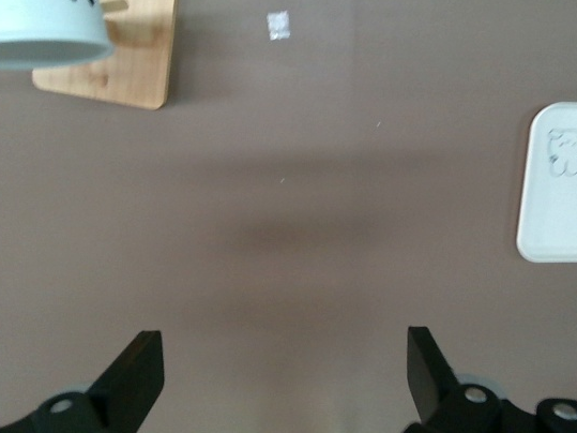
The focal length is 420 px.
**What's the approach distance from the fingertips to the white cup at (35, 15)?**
8.2 centimetres

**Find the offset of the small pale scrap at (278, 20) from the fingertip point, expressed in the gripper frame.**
3.3 centimetres left, then 22.6 centimetres up, then 36.1 centimetres forward

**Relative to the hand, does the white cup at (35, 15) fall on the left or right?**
left

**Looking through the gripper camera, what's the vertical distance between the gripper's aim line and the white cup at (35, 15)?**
14.9 centimetres up

